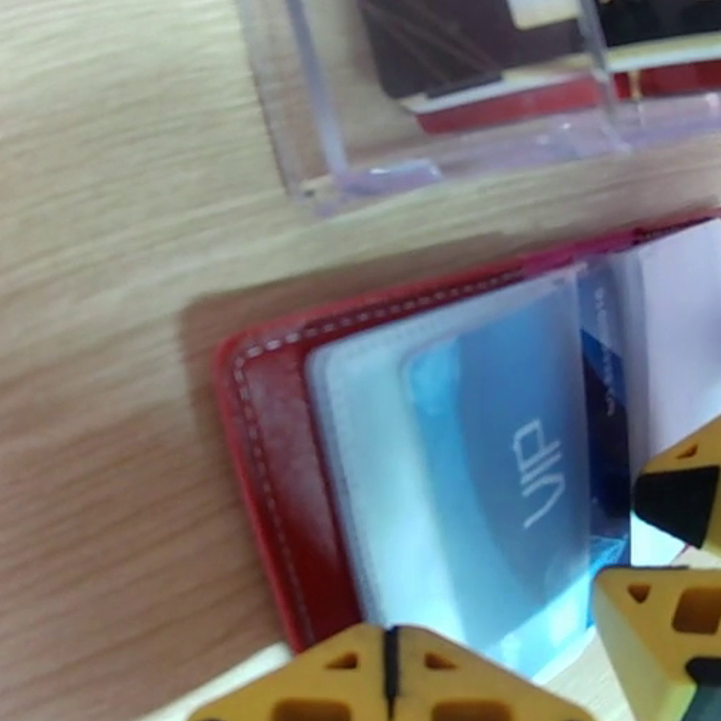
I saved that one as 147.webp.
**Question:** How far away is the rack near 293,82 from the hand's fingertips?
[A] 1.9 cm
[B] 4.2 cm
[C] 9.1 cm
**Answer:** C

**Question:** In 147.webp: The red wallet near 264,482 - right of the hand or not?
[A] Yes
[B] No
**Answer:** B

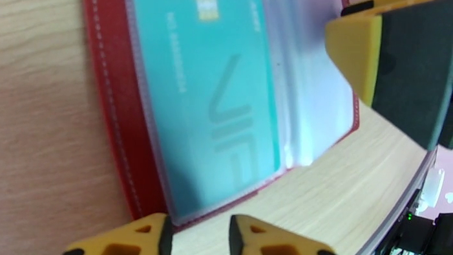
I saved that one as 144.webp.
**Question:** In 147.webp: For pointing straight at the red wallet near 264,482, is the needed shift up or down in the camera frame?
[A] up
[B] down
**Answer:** A

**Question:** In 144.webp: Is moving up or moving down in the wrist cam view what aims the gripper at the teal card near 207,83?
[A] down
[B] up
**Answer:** B

